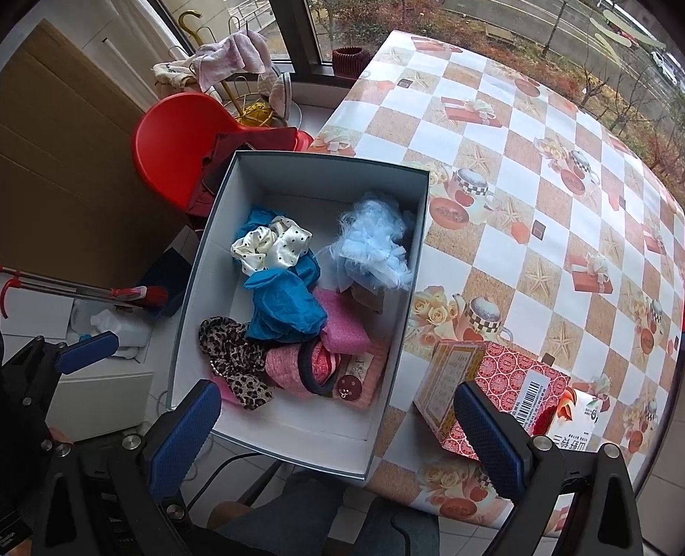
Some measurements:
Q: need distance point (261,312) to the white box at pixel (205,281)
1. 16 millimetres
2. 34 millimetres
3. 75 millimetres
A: 3
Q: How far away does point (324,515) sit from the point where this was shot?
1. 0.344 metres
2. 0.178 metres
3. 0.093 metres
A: 1
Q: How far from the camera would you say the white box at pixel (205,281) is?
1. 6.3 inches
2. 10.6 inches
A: 2
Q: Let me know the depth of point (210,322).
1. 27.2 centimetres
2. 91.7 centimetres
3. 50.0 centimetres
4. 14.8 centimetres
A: 1
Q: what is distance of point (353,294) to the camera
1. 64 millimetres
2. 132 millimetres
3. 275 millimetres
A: 3
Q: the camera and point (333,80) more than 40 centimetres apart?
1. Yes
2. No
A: 1
